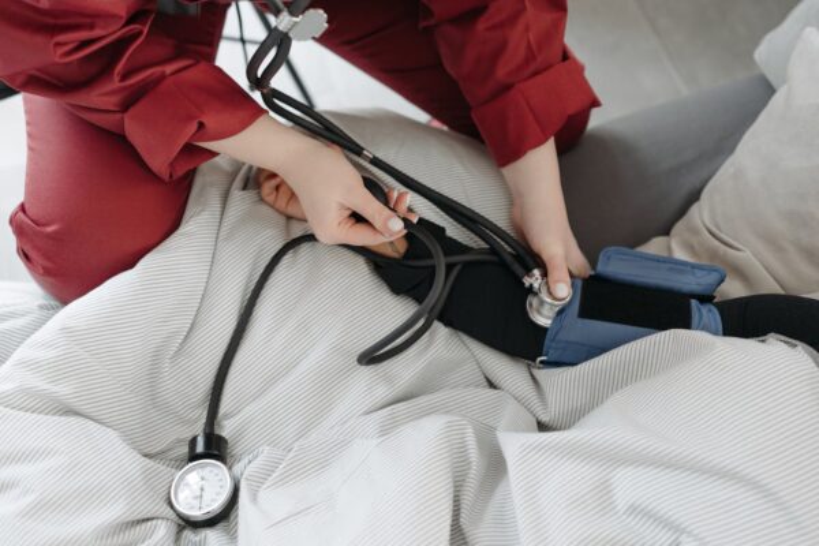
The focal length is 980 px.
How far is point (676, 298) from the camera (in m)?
0.982
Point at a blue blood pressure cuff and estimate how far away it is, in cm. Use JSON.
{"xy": [632, 305], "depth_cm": 98.1}
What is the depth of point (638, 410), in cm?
87.2
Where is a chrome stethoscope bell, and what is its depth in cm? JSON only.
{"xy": [545, 305], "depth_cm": 98.0}
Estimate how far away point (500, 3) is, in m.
1.043
